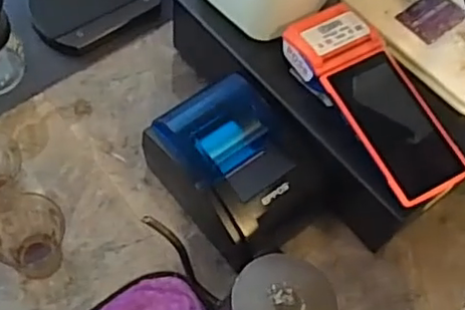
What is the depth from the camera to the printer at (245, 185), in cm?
68.1
